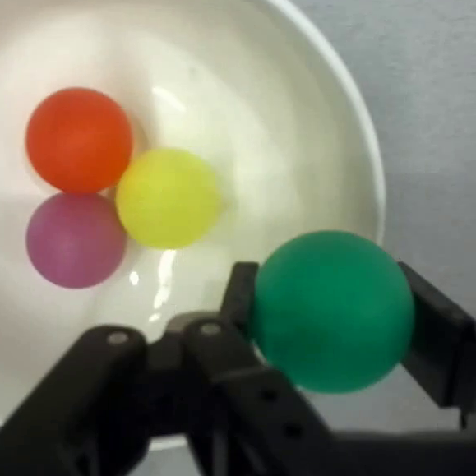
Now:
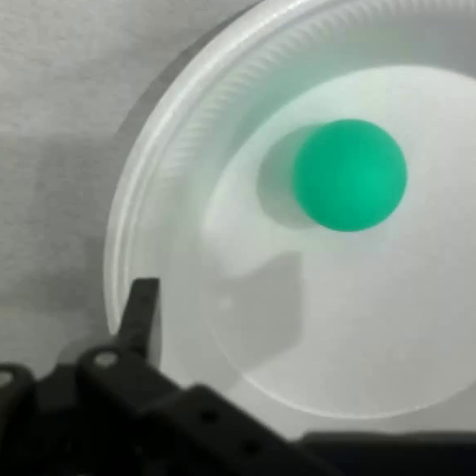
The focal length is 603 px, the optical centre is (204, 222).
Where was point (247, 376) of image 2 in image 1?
out of view
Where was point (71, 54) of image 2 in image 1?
out of view
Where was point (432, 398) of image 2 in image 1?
out of view
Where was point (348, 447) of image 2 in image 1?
on the gripper
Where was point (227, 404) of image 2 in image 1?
on the gripper
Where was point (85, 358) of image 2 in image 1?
on the gripper
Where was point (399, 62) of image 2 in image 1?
out of view
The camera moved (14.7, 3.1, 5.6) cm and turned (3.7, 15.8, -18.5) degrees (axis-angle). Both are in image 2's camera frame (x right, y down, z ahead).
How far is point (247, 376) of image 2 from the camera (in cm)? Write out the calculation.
In image 1: out of view, so can't triangulate
Depth by eye ≈ 26.1 cm
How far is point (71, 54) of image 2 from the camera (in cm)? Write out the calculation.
In image 1: out of view, so can't triangulate
Depth by eye ≈ 21.3 cm
